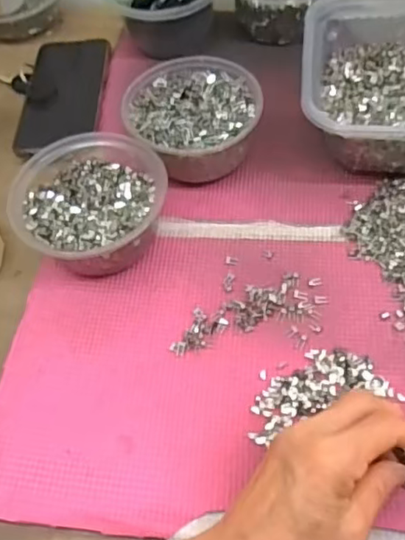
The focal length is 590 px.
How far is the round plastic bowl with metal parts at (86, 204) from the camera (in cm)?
46.0
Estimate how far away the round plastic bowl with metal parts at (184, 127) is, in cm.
50.7
